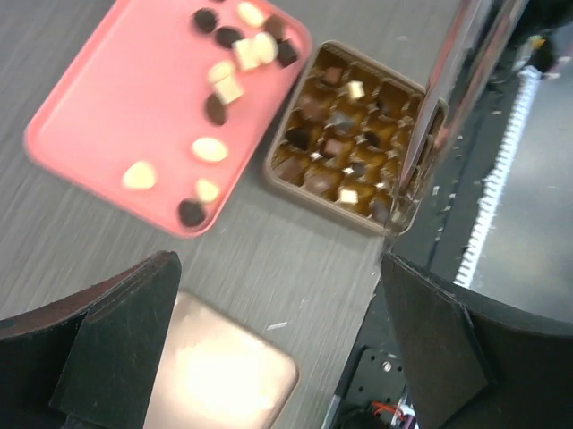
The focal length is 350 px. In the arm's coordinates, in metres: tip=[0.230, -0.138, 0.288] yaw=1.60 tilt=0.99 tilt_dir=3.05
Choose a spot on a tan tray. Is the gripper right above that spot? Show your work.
Tan tray: at (319, 158)
Going straight down, the gripper lands at: (240, 255)
Error right in the image ≈ 0.092 m
Error up in the image ≈ 0.117 m
Image right, in the arm's axes = (cos(yaw), sin(yaw)) = (cos(1.60), sin(1.60)) = (-0.029, 1.000)
Image up, in the arm's axes = (-sin(yaw), cos(yaw)) = (-1.000, -0.029)
Move = error right × image right + error up × image up = 0.092 × (-0.029, 1.000) + 0.117 × (-1.000, -0.029) = (-0.120, 0.089) m
New position = tip + move = (0.230, -0.138) + (-0.120, 0.089) = (0.110, -0.049) m
Length of the move = √((-0.120)² + 0.089²) = 0.149 m
Lined up (within 0.02 m)? 0.149 ≥ 0.02, so no
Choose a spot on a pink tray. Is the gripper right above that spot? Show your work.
Pink tray: at (124, 106)
Going straight down, the gripper lands at: (240, 255)
Error right in the image ≈ -0.136 m
Error up in the image ≈ 0.170 m
Image right, in the arm's axes = (cos(yaw), sin(yaw)) = (cos(1.60), sin(1.60)) = (-0.029, 1.000)
Image up, in the arm's axes = (-sin(yaw), cos(yaw)) = (-1.000, -0.029)
Move = error right × image right + error up × image up = -0.136 × (-0.029, 1.000) + 0.170 × (-1.000, -0.029) = (-0.166, -0.141) m
New position = tip + move = (0.230, -0.138) + (-0.166, -0.141) = (0.064, -0.279) m
Length of the move = √((-0.166)² + (-0.141)²) = 0.218 m
Lined up (within 0.02 m)? 0.218 ≥ 0.02, so no
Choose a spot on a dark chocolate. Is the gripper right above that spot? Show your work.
Dark chocolate: at (287, 55)
Going straight down, the gripper lands at: (240, 255)
Error right in the image ≈ 0.054 m
Error up in the image ≈ 0.249 m
Image right, in the arm's axes = (cos(yaw), sin(yaw)) = (cos(1.60), sin(1.60)) = (-0.029, 1.000)
Image up, in the arm's axes = (-sin(yaw), cos(yaw)) = (-1.000, -0.029)
Move = error right × image right + error up × image up = 0.054 × (-0.029, 1.000) + 0.249 × (-1.000, -0.029) = (-0.251, 0.047) m
New position = tip + move = (0.230, -0.138) + (-0.251, 0.047) = (-0.021, -0.091) m
Length of the move = √((-0.251)² + 0.047²) = 0.255 m
Lined up (within 0.02 m)? 0.255 ≥ 0.02, so no
